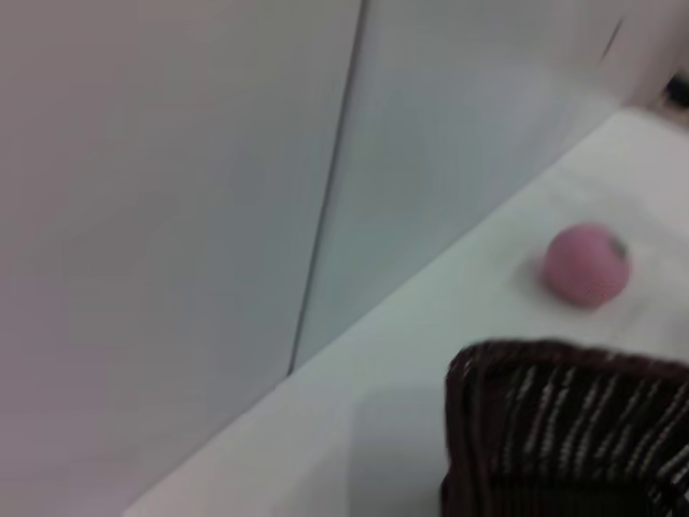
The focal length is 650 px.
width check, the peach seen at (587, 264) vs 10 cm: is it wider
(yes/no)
No.
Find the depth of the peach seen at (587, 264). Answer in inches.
19.2 in.
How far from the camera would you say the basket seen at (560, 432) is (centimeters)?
38.5 cm.
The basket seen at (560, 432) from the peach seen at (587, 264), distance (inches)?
6.0 in.
